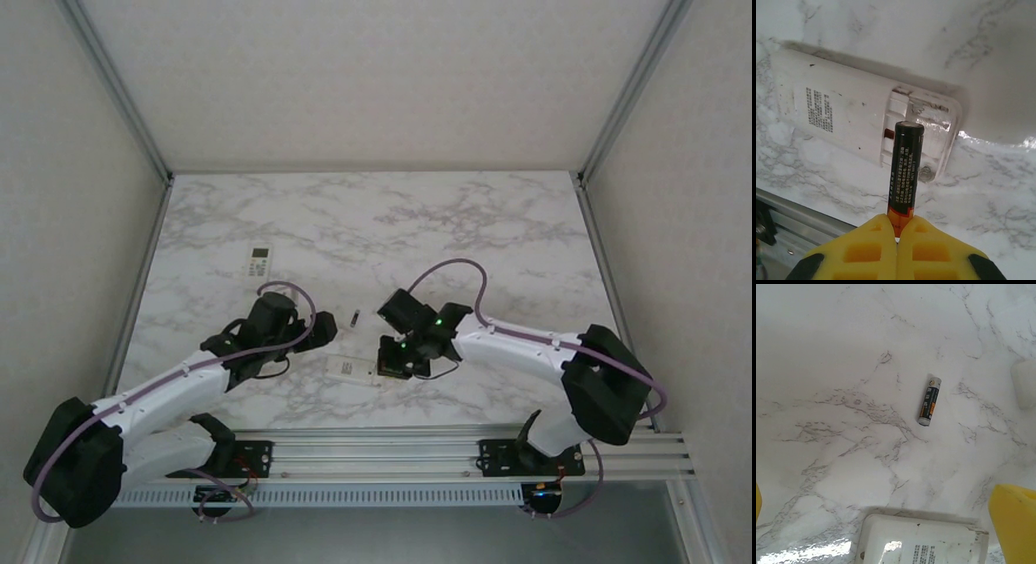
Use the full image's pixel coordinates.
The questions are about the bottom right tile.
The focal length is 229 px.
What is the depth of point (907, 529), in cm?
16.2
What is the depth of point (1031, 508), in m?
0.071
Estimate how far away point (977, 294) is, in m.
0.240
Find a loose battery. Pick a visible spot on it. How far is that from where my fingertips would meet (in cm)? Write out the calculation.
Where the fingertips would meet: pixel (875, 494), depth ~ 9.5 cm
Loose battery: pixel (929, 400), depth ~ 19.2 cm
Forward = object depth - fingertip depth = 19.2 - 9.5 = 9.7 cm
Right of the fingertips ~ 4.6 cm
Down from the fingertips ~ -4.9 cm
Distance = sqrt(forward**2 + right**2 + down**2) = sqrt(9.7**2 + 4.6**2 + (-4.9)**2) = 11.8 cm
